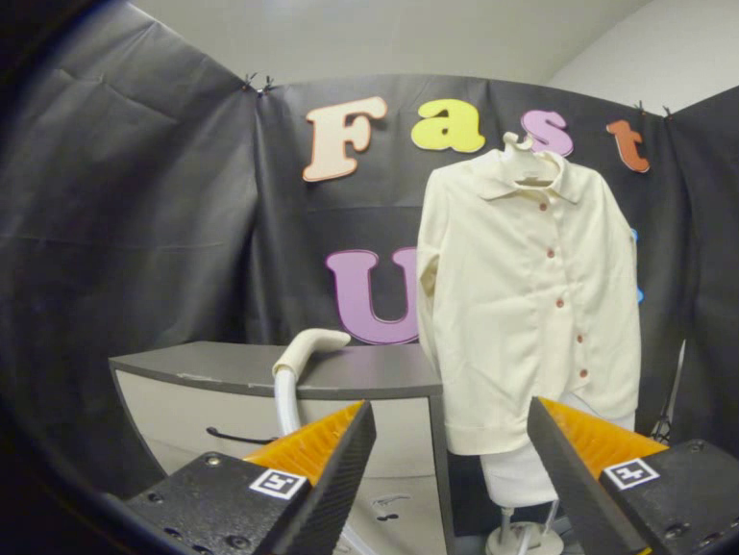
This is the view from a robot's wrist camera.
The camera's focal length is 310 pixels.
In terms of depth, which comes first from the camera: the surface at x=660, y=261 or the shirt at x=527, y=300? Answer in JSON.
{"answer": "shirt at x=527, y=300"}
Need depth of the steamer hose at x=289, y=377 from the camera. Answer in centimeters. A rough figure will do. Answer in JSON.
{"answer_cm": 38}
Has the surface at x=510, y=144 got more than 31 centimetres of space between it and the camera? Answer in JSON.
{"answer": true}
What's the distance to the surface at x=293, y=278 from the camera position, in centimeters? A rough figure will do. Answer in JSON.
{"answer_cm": 94}
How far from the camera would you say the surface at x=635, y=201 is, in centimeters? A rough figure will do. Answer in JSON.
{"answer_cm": 84}
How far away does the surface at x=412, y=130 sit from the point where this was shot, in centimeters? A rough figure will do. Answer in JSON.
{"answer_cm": 94}
